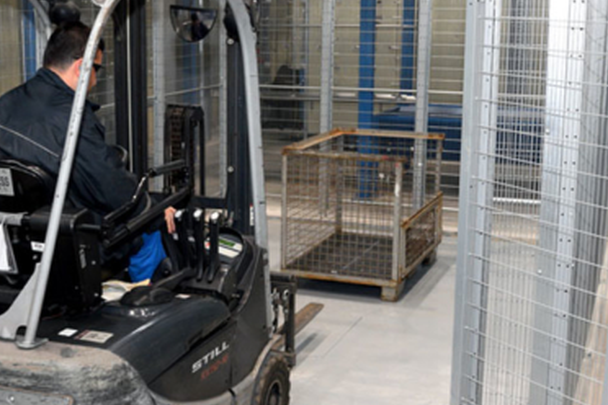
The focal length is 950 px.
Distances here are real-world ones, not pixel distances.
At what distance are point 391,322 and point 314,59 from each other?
13.4ft

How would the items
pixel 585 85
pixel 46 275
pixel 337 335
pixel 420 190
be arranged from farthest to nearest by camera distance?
pixel 420 190 > pixel 337 335 > pixel 585 85 > pixel 46 275

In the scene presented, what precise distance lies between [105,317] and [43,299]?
300 millimetres

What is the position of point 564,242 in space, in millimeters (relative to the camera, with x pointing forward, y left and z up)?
(4001, -1069, -164)

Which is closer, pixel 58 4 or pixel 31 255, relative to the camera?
pixel 31 255

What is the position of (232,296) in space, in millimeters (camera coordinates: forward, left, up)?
(4046, 305, -401)

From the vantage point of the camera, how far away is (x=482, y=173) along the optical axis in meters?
4.15

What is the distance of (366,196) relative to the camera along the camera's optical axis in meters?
9.06

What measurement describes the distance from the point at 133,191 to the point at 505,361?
292cm

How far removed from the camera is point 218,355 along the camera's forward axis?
389 cm

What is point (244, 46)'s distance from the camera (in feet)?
13.6

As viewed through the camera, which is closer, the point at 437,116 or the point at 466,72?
the point at 466,72

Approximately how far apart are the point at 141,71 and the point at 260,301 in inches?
52.3

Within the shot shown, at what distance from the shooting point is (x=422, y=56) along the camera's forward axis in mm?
8472

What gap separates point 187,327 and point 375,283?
3363 millimetres

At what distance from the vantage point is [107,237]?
11.1 ft

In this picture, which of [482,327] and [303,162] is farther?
[303,162]

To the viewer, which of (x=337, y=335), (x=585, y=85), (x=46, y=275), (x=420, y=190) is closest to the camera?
(x=46, y=275)

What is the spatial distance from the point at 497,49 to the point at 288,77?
600 cm

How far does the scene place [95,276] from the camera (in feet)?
11.2

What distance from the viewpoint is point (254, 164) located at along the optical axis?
427 cm

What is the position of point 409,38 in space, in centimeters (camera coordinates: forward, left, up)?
(956, -105, 164)

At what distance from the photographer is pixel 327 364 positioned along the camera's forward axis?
5691mm
